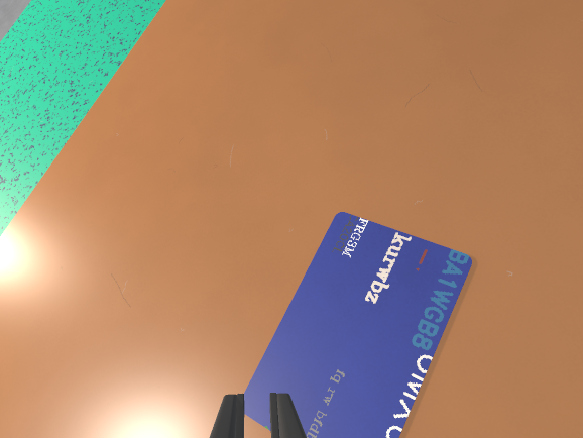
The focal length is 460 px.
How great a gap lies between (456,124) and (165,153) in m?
0.138

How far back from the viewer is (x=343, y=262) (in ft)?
0.587

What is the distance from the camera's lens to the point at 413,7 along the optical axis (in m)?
0.225

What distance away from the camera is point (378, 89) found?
0.210 metres

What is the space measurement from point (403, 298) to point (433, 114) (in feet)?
0.263

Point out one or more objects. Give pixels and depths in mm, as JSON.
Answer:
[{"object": "card", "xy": [359, 343], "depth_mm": 164}]

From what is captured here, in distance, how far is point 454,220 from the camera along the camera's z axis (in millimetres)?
174

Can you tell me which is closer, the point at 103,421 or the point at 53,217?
the point at 103,421

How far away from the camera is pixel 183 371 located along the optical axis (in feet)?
0.590

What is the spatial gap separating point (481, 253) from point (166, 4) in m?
0.240

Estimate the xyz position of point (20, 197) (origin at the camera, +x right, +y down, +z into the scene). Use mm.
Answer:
(-154, -12, 253)

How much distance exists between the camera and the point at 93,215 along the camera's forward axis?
22.9cm

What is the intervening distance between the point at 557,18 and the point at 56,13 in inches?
12.36

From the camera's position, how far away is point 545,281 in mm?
157

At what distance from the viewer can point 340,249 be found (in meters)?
0.182

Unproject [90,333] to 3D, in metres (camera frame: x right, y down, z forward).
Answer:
(-0.090, 0.051, 0.200)

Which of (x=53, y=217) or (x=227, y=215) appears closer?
(x=227, y=215)
